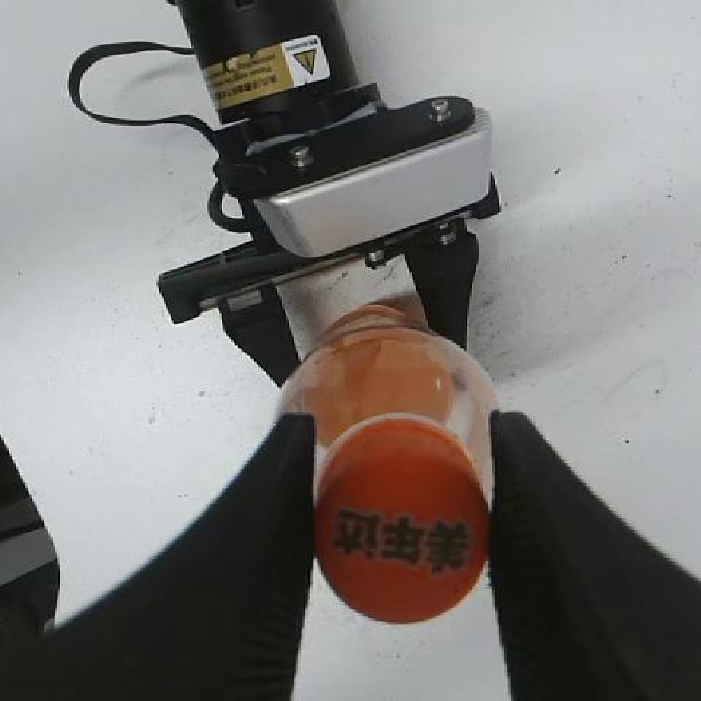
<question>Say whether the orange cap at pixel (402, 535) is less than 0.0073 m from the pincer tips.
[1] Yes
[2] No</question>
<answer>2</answer>
